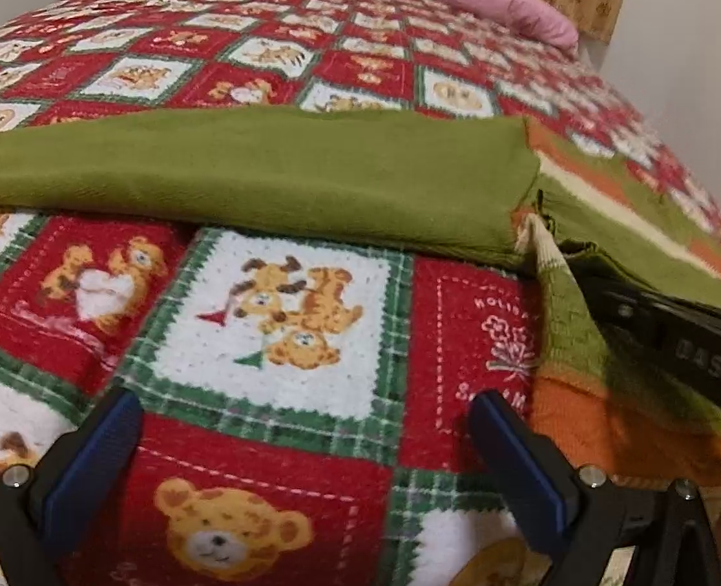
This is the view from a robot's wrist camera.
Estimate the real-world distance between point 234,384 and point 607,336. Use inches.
I get 5.8 in.

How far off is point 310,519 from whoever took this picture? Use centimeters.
That's 9.4 cm.

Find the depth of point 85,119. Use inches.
It's 7.7 in away.

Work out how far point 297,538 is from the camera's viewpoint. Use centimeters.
8.9 cm, roughly.

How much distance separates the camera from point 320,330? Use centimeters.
It's roughly 13.4 cm from the lens.

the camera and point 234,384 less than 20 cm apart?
Yes

